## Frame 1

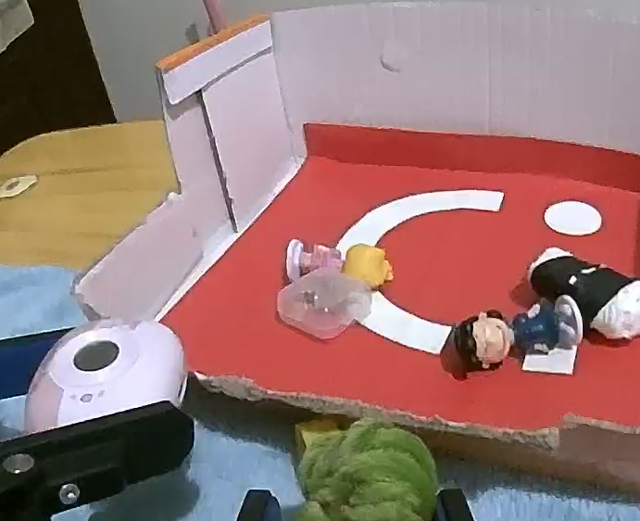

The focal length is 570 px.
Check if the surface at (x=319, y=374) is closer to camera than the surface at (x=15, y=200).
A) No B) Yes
B
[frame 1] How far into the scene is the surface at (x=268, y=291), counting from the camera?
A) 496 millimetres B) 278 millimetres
B
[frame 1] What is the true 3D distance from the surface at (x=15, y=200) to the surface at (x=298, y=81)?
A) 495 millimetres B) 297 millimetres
B
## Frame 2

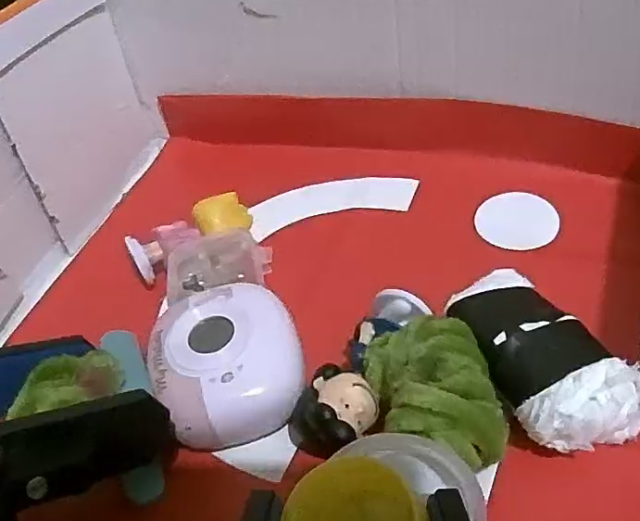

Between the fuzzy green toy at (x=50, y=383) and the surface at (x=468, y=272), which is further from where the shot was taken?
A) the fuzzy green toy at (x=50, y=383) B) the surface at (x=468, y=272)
B
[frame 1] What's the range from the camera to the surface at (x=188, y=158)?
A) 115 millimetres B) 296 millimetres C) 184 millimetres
B
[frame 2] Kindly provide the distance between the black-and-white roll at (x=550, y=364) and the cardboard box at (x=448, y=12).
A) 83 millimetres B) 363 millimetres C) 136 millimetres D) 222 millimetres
C
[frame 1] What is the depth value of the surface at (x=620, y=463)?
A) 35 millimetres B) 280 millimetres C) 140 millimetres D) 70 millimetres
C
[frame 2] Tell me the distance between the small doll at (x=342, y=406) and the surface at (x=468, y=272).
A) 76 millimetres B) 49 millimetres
A
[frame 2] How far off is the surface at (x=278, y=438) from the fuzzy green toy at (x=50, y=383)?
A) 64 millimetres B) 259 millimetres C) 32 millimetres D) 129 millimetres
A
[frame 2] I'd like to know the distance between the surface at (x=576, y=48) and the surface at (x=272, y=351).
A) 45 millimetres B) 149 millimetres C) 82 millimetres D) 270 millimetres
B
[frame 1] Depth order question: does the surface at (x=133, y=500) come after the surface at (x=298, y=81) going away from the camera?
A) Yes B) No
B
